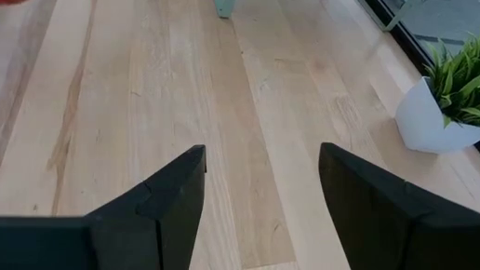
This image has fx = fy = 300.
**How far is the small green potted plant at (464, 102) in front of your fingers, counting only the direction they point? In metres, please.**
0.17 metres

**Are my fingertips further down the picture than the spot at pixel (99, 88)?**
yes

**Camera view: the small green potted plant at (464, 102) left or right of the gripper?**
right

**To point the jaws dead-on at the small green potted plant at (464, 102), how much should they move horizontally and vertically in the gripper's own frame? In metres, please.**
right: 0.22 metres, down: 0.04 metres

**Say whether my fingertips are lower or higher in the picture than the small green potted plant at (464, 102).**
lower

